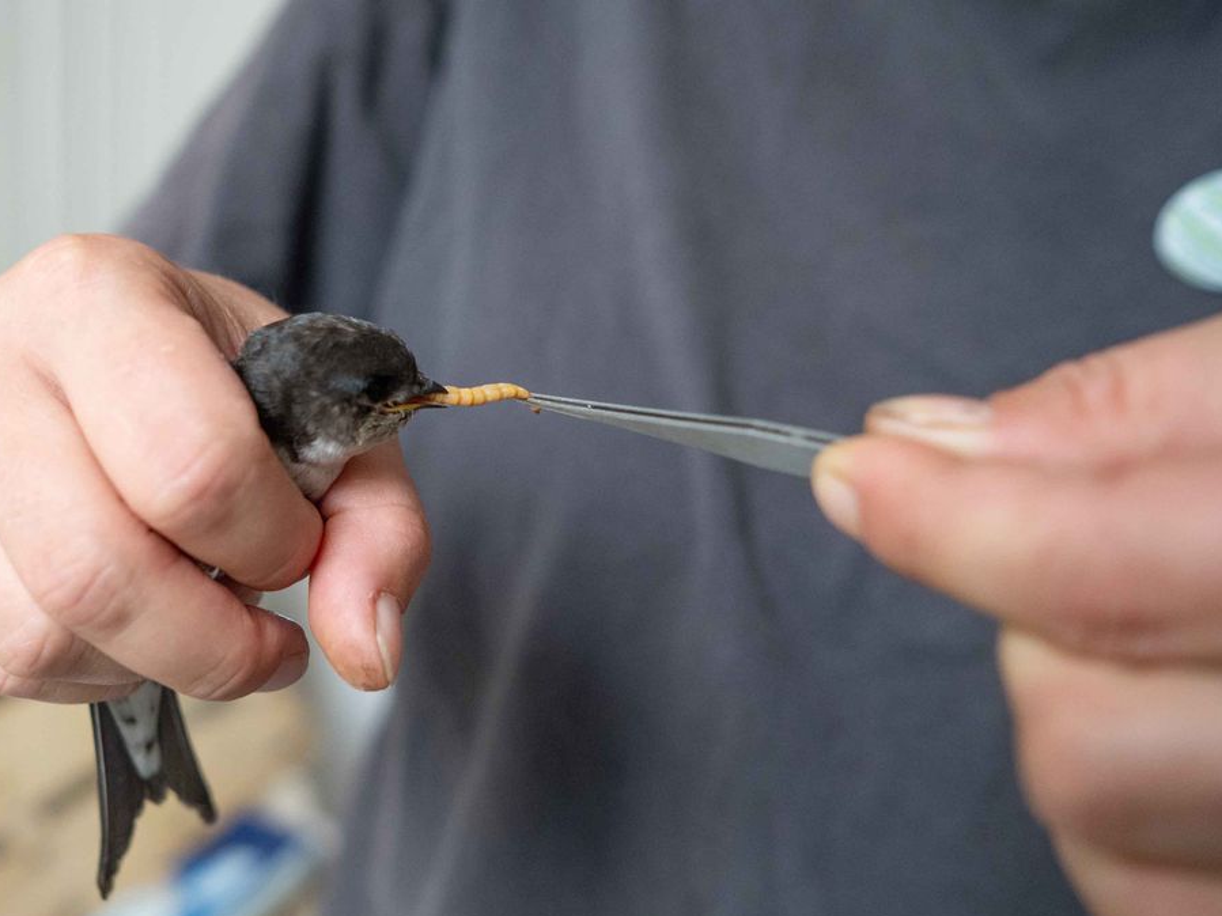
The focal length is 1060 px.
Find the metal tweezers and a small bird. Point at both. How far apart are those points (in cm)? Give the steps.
Metal tweezers: at (706, 432), depth ≈ 16.3 cm
Small bird: at (311, 441), depth ≈ 18.2 cm
Offset in the image plane ≈ 6.5 cm
Depth offset = 18.2 - 16.3 = 1.9 cm
Total distance = √(offset in the image plane² + depth offset²) = √(6.5² + 1.9²) = 6.8 cm
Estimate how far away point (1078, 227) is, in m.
0.25
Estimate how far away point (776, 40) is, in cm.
26.9
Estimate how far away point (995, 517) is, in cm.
12.4
